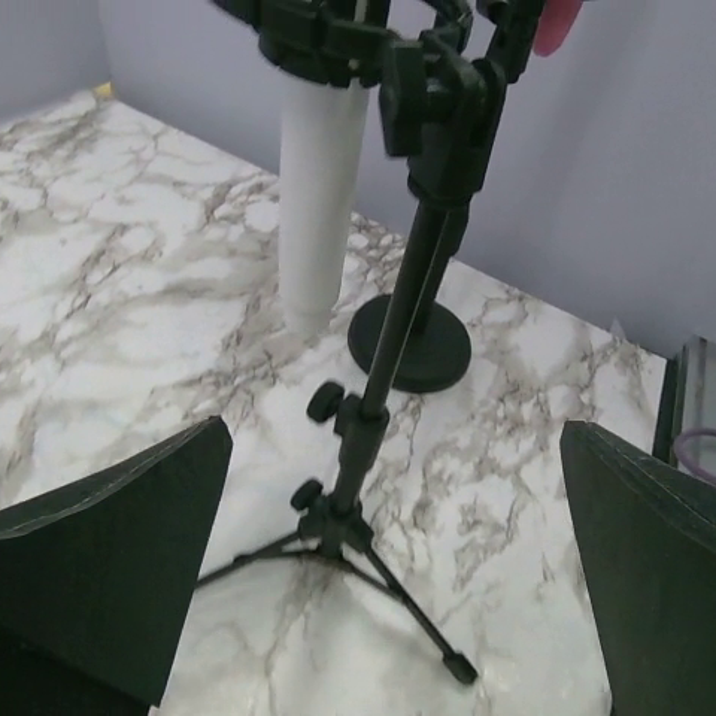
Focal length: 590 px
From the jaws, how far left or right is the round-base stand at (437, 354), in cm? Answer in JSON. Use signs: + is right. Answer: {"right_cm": 1.9}
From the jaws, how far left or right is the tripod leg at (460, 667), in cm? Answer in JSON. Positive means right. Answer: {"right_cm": 2.8}
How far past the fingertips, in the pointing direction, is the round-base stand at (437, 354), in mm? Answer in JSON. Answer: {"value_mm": 248}
